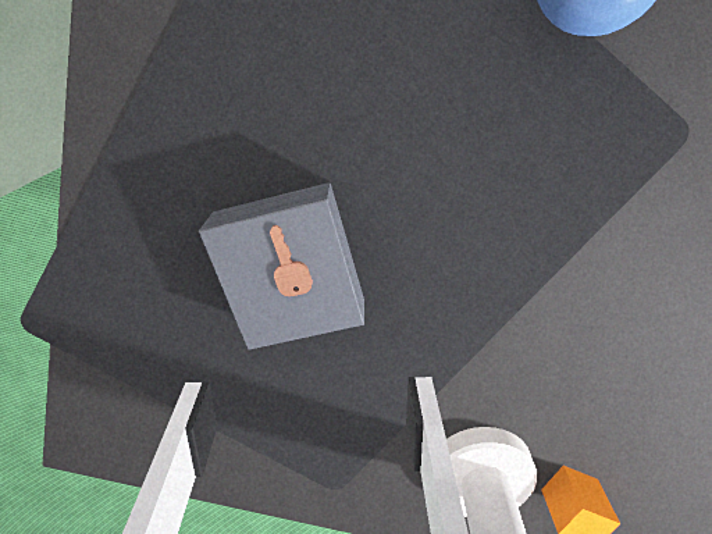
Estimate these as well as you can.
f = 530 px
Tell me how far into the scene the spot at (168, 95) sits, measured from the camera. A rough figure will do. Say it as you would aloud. Thirty-four centimetres.
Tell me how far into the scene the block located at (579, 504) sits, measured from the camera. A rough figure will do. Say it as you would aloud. Forty-four centimetres.
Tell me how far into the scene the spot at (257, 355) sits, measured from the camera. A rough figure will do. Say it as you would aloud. Forty-two centimetres.
